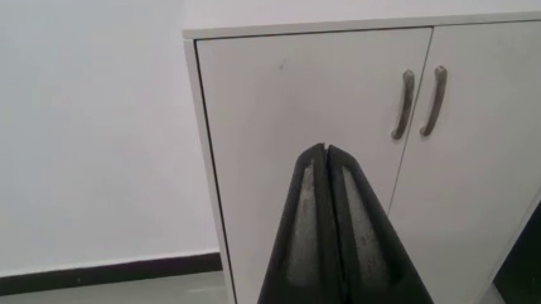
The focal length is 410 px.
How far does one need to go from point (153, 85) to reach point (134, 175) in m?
0.201

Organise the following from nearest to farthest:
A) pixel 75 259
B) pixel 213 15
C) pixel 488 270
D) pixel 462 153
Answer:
1. pixel 213 15
2. pixel 462 153
3. pixel 488 270
4. pixel 75 259

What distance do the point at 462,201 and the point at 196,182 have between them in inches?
19.18

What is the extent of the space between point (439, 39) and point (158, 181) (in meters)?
0.581

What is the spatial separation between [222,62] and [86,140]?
45.2 cm

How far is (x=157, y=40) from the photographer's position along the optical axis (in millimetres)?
635

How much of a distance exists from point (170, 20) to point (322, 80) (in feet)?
1.014

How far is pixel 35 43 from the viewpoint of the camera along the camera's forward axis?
62.4 centimetres

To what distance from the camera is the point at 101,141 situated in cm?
73.7

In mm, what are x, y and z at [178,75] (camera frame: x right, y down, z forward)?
(-143, -120, 670)

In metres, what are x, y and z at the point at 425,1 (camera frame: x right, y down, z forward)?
(0.152, -0.146, 0.406)

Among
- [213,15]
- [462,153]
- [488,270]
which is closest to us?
[213,15]

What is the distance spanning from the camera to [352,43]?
38.6 centimetres

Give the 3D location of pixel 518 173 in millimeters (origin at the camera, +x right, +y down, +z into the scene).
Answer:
(335, 29, 539)

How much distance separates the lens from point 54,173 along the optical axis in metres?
0.771

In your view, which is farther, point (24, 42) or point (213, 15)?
point (24, 42)

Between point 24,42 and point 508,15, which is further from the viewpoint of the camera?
point 24,42

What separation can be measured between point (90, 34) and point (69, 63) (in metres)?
0.059

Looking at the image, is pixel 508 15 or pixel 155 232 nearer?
pixel 508 15

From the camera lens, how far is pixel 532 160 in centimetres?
52.7

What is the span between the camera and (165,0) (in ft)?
1.968

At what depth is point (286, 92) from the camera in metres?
0.409

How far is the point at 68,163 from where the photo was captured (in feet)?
2.491
